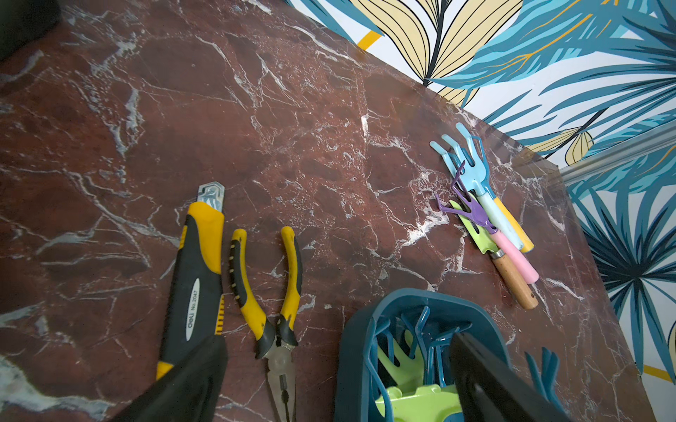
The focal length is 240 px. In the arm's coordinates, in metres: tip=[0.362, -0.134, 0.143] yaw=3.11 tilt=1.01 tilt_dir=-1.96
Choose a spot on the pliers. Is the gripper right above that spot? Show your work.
Pliers: pixel (275, 340)
Where the gripper would land: (266, 338)
Error right in the picture ~ 0.008 m
Error up in the picture ~ -0.002 m
Picture right, in the arm's axes = (cos(yaw), sin(yaw)) = (cos(3.11), sin(3.11)) = (-1.000, 0.032)
Picture up, in the arm's axes = (-sin(yaw), cos(yaw)) = (-0.032, -1.000)
Move = error right * picture right + error up * picture up = 0.008 * (-1.000, 0.032) + (-0.002) * (-0.032, -1.000) = (-0.008, 0.002) m
Goal = tip + move = (0.362, -0.134) + (-0.008, 0.002) = (0.354, -0.132) m
Distance to move = sqrt((-0.008)**2 + 0.002**2) = 0.008 m
Lined up (within 0.02 m)? 0.008 < 0.02, so yes
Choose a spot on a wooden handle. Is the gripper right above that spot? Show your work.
Wooden handle: pixel (515, 282)
Where the gripper would land: (266, 338)
Error right in the picture ~ 0.359 m
Error up in the picture ~ 0.067 m
Picture right, in the arm's axes = (cos(yaw), sin(yaw)) = (cos(3.11), sin(3.11)) = (-1.000, 0.032)
Picture up, in the arm's axes = (-sin(yaw), cos(yaw)) = (-0.032, -1.000)
Move = error right * picture right + error up * picture up = 0.359 * (-1.000, 0.032) + 0.067 * (-0.032, -1.000) = (-0.361, -0.056) m
Goal = tip + move = (0.362, -0.134) + (-0.361, -0.056) = (0.001, -0.190) m
Distance to move = sqrt((-0.361)**2 + (-0.056)**2) = 0.365 m
Lined up (within 0.02 m)? 0.365 >= 0.02, so no
